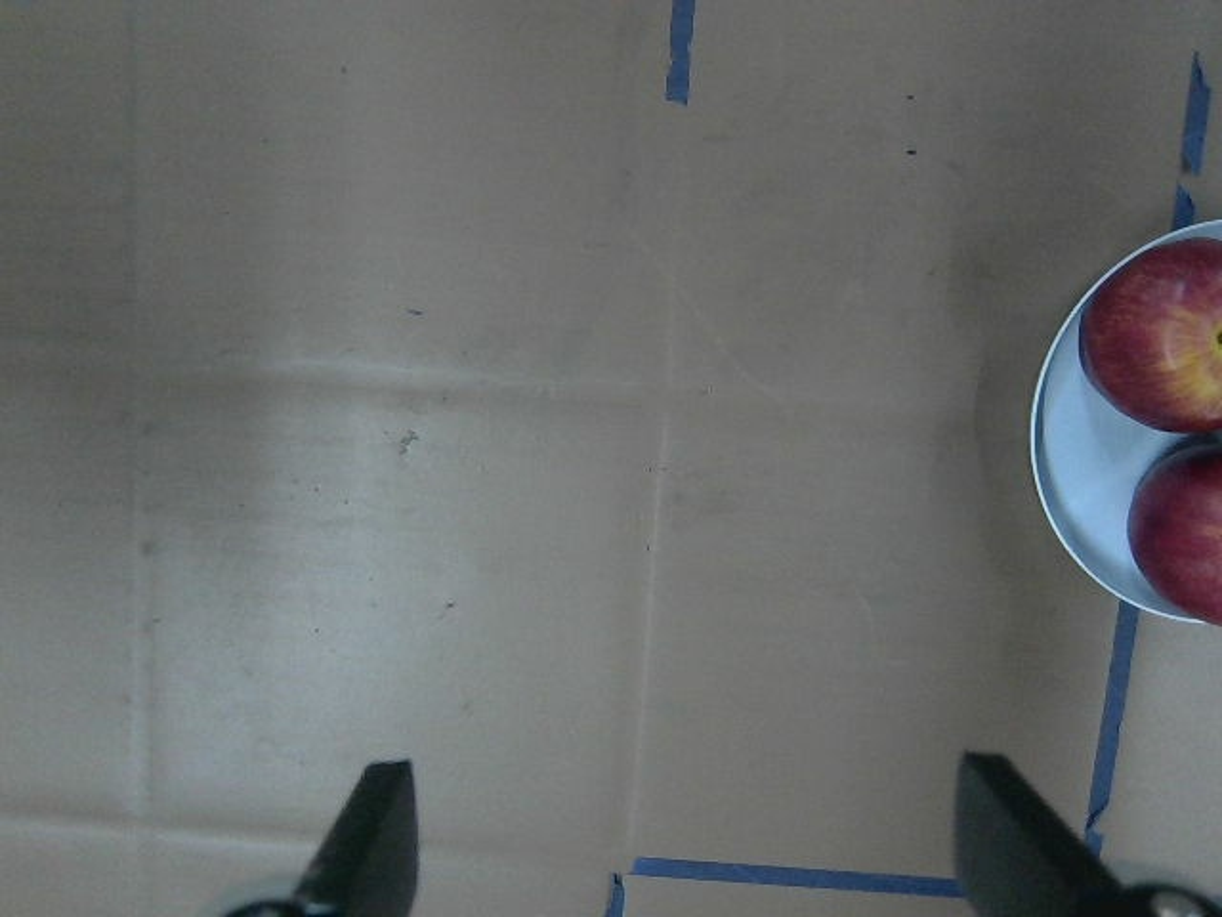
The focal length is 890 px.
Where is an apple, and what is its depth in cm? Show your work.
Location: (1152, 323)
Opposite edges: (1151, 249), (1151, 425)
Apparent size = 425 - 249 = 176 px
Real size ≈ 7.2 cm
Depth = focal length · real size / apparent size = 890 · 7.2 / 176 = 36.4 cm
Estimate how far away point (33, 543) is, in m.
0.432
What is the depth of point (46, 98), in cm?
40.4
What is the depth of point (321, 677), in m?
0.440
